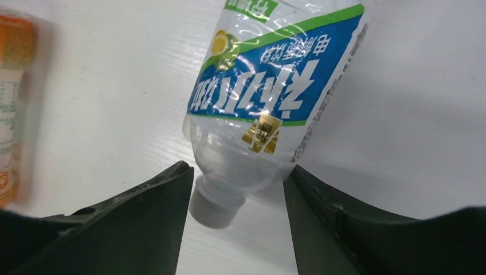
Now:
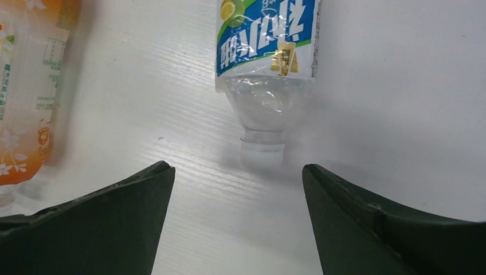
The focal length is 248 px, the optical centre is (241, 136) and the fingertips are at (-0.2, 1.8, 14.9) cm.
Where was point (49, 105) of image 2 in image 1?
[5, 149]
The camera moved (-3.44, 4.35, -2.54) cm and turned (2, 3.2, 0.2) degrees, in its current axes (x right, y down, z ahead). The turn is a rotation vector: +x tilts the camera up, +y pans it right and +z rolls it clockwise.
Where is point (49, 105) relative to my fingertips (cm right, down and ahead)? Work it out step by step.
Same point in image 1: (5, 149)
Lens distortion: small
With the camera's turn undone = (5, 149) rotated by (-2, -3.2, -0.2) degrees = (-24, 160)
Parallax in x = -24 - 49 = -73 px
Pixels from centre = -24 - 241 = -265 px
Depth = (focal length * move right - pixels from centre * move ahead) / parallax = (248 * (-3.44) - (-265) * (-2.54)) / (-73) = (-853.12 - 673.1) / (-73) = -1526.22 / (-73) = 20.9 cm
Right of the camera ~ -16.4 cm
Down from the camera ~ -2.6 cm
Offset = (right, down, depth) - fingertips = (-16.4, -2.6, 20.9) - (-0.2, 1.8, 14.9) = (-16.2, -4.4, 6.0) cm
Would the fingertips close on that exact spot? no
